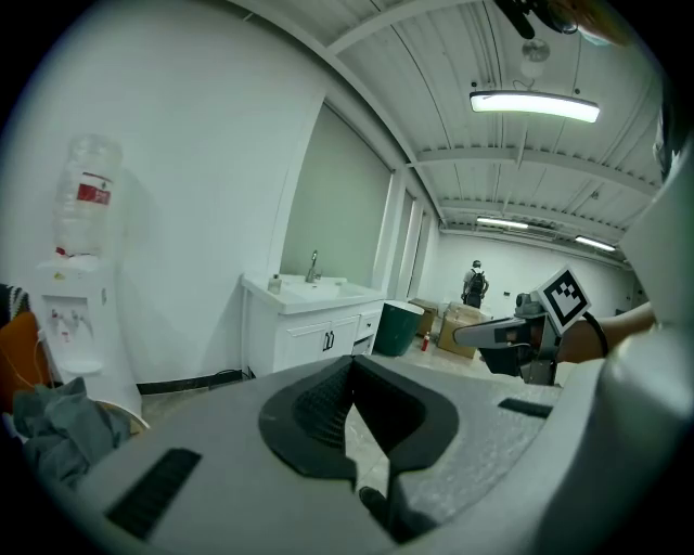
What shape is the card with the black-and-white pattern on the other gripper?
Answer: Square
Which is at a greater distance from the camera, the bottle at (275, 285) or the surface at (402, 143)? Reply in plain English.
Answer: The more distant is the surface at (402, 143).
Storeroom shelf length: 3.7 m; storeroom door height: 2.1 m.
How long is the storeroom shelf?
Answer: The storeroom shelf is 3.7 m long.
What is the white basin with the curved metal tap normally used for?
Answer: Washing hands or rinsing things
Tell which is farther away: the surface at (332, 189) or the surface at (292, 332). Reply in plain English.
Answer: It's the surface at (332, 189).
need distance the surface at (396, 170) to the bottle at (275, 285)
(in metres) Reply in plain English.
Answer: My estimate is 2.58 m.
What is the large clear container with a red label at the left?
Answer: It is a large water bottle sitting on top of a dispenser.
